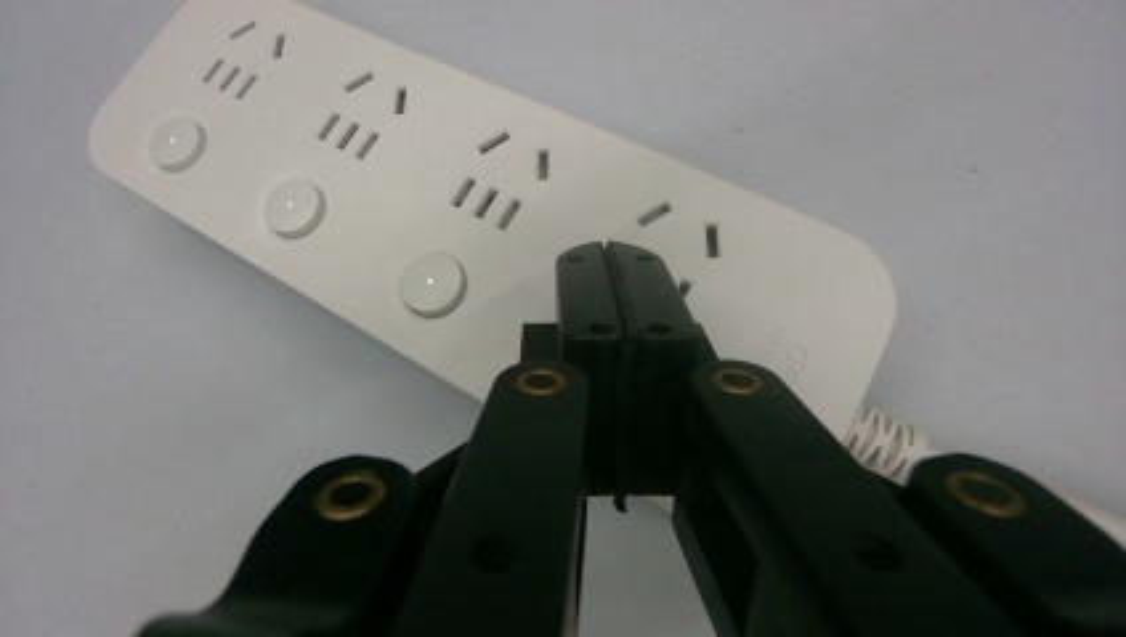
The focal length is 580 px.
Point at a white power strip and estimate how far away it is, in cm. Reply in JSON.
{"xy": [397, 197], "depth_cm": 13.5}
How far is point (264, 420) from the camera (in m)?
0.157
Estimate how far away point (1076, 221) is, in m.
0.140
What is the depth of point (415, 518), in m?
0.060
